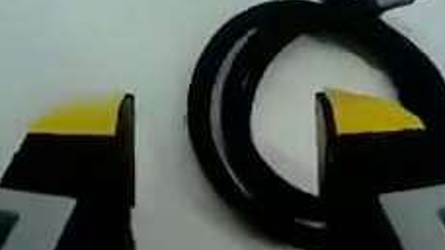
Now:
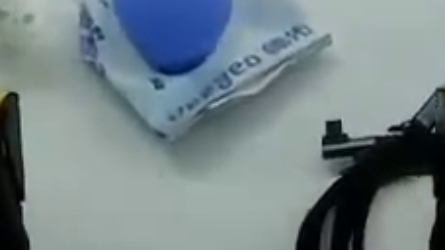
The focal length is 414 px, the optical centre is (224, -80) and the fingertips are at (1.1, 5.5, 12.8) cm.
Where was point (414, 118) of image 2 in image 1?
out of view
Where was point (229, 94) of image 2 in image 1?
out of view
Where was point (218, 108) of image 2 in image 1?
out of view
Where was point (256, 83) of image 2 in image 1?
out of view
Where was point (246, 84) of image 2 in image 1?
out of view
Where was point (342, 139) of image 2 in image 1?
out of view
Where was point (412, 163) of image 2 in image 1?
[347, 33]
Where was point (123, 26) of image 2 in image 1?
out of view
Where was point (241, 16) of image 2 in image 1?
out of view
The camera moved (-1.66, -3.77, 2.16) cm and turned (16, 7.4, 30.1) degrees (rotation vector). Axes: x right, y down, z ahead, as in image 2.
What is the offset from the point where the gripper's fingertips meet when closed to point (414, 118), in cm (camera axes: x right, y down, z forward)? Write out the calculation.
Same point in image 1: out of view, so can't triangulate
Depth ≈ 14.5 cm
Right of the camera ≈ 7.9 cm
Down from the camera ≈ 8.2 cm
From the fingertips = (right, down, depth) − fingertips = (7.9, 8.2, 14.5) − (1.1, 5.5, 12.8) = (6.8, 2.7, 1.7) cm
Between the fingers? no
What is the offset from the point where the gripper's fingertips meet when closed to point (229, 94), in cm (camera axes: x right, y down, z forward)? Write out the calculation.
Same point in image 1: out of view, so can't triangulate
Depth ≈ 18.7 cm
Right of the camera ≈ 0.2 cm
Down from the camera ≈ 8.4 cm
From the fingertips = (right, down, depth) − fingertips = (0.2, 8.4, 18.7) − (1.1, 5.5, 12.8) = (-0.9, 2.9, 5.9) cm
Between the fingers? no
